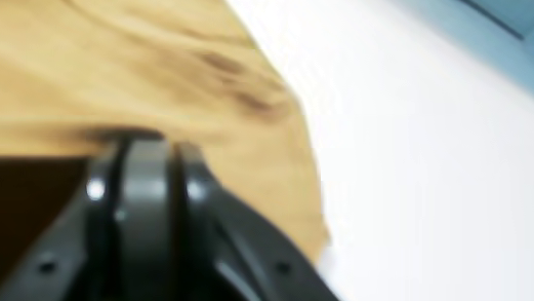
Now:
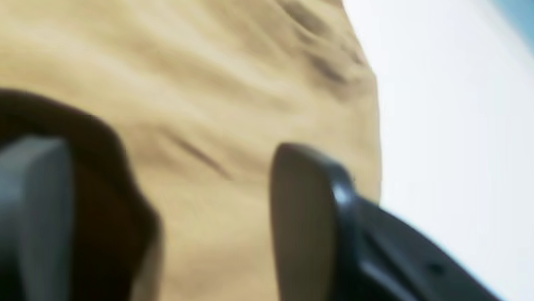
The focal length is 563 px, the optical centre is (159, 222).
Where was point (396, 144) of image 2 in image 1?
[330, 150]
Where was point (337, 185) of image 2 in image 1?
[193, 181]
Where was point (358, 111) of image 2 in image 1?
[286, 129]
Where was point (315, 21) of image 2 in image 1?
[232, 63]
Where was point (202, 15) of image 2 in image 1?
[133, 82]
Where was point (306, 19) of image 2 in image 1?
[224, 63]
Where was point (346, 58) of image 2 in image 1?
[266, 87]
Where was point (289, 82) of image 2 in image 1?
[220, 118]
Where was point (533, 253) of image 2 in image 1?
[489, 219]
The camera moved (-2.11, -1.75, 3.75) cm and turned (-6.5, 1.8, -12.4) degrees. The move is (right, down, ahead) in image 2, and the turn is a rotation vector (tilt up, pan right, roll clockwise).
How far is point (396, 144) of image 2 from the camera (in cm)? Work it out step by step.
Same point in image 1: (330, 150)
Lens distortion: small
With the camera's turn undone = (330, 150) rotated by (6.5, -1.8, 12.4) degrees = (332, 123)
Disparity in x = 332 - 396 = -64 px
Pixels from centre = 332 - 159 = 173 px
Depth = (focal length * move right - pixels from centre * move ahead) / disparity = (563 * (-2.11) - 173 * 3.75) / (-64) = (-1187.93 - 648.75) / (-64) = -1836.68 / (-64) = 28.7 cm
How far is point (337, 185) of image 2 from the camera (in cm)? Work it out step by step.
Same point in image 1: (193, 181)
Lens distortion: small
With the camera's turn undone = (193, 181) rotated by (6.5, -1.8, 12.4) degrees = (191, 123)
Disparity in x = 191 - 337 = -146 px
Pixels from centre = 191 - 159 = 32 px
Depth = (focal length * move right - pixels from centre * move ahead) / disparity = (563 * (-2.11) - 32 * 3.75) / (-146) = (-1187.93 - 120) / (-146) = -1307.93 / (-146) = 9.0 cm
